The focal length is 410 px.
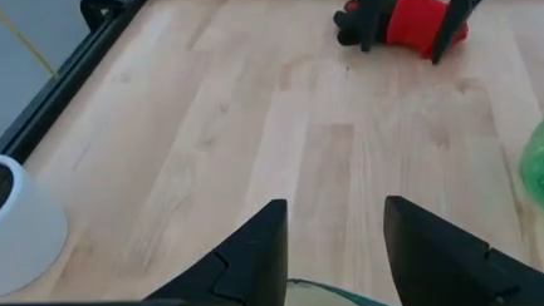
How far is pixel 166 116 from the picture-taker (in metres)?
0.466

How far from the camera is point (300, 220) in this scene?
35.1 cm

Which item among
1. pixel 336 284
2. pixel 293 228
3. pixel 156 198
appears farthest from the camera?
pixel 156 198

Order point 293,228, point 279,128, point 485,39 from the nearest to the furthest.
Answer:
1. point 293,228
2. point 279,128
3. point 485,39

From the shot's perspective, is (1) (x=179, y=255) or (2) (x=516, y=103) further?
(2) (x=516, y=103)

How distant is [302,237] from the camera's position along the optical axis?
340mm

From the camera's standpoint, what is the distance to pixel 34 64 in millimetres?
2212

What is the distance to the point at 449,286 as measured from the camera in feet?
0.226

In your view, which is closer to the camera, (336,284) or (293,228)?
(336,284)

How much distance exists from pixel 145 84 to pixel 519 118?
16.67 inches

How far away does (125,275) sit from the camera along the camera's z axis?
1.121 feet

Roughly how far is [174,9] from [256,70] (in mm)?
220

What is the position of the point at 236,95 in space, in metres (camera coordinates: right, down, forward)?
(-0.040, -0.066, 0.472)

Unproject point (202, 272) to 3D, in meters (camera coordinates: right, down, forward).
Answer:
(-0.011, 0.020, 0.068)

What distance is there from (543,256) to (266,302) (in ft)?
1.013

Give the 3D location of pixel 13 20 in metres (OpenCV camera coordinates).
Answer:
(-1.639, -0.842, 2.628)

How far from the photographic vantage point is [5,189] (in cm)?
32.9

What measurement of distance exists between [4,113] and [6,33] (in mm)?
814

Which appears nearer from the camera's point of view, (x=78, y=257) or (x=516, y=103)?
(x=78, y=257)

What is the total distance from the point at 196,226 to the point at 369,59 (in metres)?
0.283

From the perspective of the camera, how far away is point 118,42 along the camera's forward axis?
1.918ft

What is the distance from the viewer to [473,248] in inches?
2.85

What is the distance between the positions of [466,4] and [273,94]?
10.63 inches
